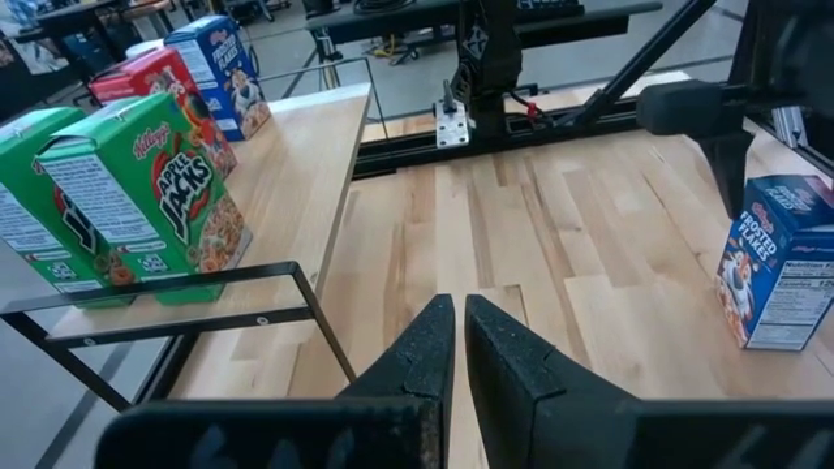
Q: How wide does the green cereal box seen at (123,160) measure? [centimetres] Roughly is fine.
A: 8 centimetres
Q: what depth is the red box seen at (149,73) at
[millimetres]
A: 344 millimetres
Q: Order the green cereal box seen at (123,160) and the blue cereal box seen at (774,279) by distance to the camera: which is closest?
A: the green cereal box
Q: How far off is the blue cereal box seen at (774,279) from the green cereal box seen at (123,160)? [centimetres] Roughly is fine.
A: 42 centimetres
